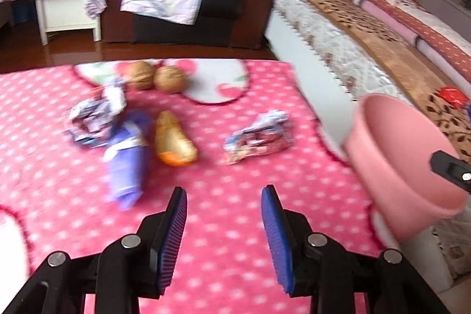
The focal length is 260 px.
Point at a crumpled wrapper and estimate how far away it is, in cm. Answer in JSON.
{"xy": [257, 134], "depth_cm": 25.8}
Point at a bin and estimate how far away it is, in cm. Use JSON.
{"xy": [406, 163], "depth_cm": 38.0}
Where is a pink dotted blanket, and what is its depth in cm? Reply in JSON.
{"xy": [228, 304], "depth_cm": 15.4}
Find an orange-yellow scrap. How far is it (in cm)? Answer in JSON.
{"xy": [174, 142], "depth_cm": 24.2}
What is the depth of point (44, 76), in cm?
26.8
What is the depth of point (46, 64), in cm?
108.8
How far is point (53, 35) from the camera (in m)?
1.277
